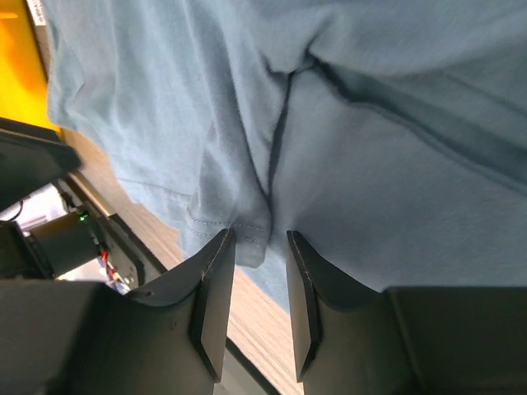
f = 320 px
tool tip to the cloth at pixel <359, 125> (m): 0.070
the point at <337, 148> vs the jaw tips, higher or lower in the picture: higher
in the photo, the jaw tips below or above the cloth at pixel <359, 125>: below
